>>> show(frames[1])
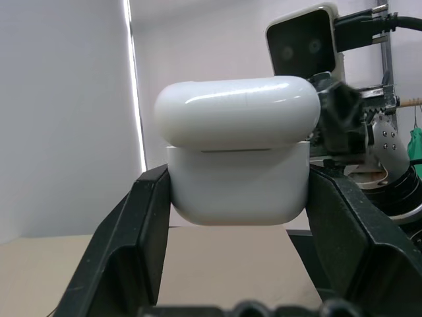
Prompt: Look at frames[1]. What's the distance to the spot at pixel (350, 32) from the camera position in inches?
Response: 6.3 inches.

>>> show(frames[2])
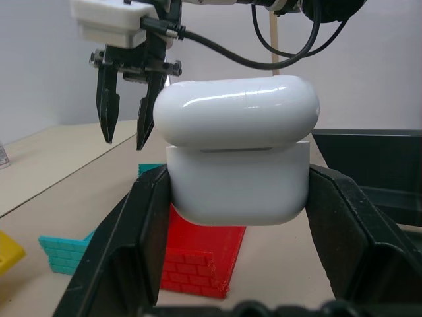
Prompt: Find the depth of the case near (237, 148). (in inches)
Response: The camera is 3.3 inches from the case near (237, 148).

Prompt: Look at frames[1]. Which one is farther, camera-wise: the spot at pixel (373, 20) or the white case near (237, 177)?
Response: The spot at pixel (373, 20) is further away.

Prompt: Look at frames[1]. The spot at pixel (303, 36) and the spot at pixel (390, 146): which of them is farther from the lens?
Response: That would be the spot at pixel (390, 146).

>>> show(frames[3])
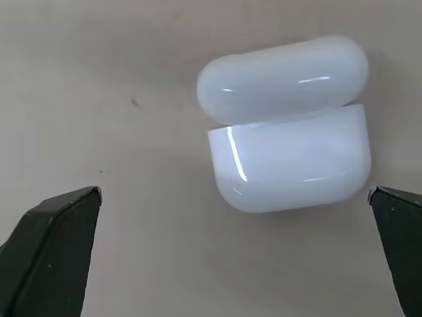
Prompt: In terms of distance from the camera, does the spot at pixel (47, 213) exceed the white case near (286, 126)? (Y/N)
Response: N

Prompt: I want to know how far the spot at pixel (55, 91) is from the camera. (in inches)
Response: Estimated at 5.7 inches.

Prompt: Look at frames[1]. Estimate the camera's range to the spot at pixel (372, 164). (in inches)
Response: I'd estimate 9.0 inches.

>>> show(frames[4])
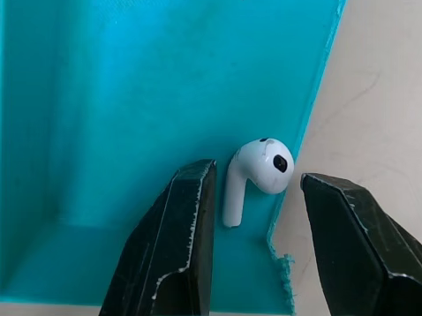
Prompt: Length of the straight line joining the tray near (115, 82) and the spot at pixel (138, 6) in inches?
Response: 0.8 inches or so.

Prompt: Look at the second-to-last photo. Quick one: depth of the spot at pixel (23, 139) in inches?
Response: Looks like 5.8 inches.

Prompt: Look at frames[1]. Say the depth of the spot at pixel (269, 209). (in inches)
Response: 3.5 inches from the camera.

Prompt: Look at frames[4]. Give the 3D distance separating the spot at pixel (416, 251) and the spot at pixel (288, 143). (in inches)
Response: Around 1.9 inches, point to point.

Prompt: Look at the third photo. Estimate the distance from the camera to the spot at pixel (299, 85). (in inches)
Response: It's roughly 4.6 inches from the lens.

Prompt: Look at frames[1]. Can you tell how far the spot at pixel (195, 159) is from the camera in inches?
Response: Roughly 3.4 inches from the viewpoint.

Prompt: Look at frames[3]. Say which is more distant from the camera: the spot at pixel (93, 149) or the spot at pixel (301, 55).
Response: The spot at pixel (93, 149), it's more distant.

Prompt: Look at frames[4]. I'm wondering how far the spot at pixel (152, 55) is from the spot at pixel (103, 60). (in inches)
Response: Around 0.5 inches, point to point.

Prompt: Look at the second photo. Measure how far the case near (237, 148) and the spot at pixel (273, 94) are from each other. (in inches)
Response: My estimate is 0.8 inches.

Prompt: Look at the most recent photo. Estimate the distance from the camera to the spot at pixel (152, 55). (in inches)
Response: About 3.6 inches.

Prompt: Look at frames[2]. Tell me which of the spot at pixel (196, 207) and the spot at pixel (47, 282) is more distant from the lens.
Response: My answer is the spot at pixel (47, 282).

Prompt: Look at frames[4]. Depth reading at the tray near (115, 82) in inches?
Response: I'd estimate 3.6 inches.

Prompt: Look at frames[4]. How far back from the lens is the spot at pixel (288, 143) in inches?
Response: Its depth is about 4.0 inches.

